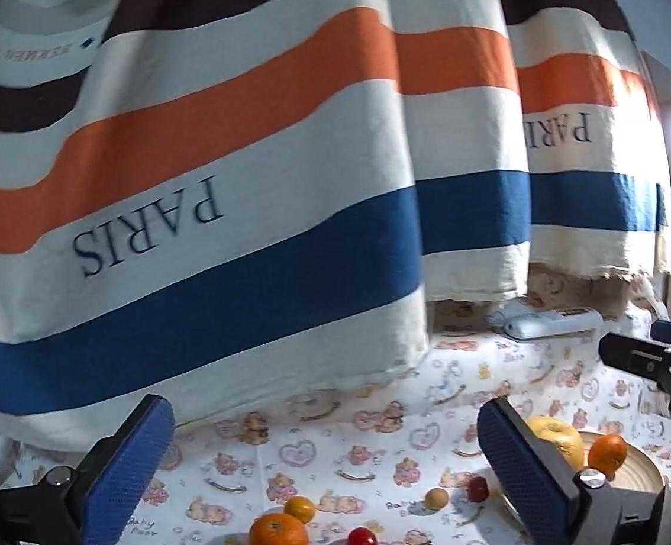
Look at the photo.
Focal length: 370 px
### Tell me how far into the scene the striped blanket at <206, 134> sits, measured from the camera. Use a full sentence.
The striped blanket at <206, 134> has a depth from the camera of 247 millimeters.

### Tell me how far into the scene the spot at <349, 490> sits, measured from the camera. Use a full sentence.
The spot at <349, 490> has a depth from the camera of 322 millimeters.

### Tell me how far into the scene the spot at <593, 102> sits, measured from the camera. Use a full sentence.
The spot at <593, 102> has a depth from the camera of 296 millimeters.

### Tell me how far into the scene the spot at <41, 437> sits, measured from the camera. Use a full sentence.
The spot at <41, 437> has a depth from the camera of 189 millimeters.

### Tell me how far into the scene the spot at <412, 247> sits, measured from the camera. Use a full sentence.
The spot at <412, 247> has a depth from the camera of 223 millimeters.

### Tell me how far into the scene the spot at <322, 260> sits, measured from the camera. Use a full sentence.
The spot at <322, 260> has a depth from the camera of 238 millimeters.

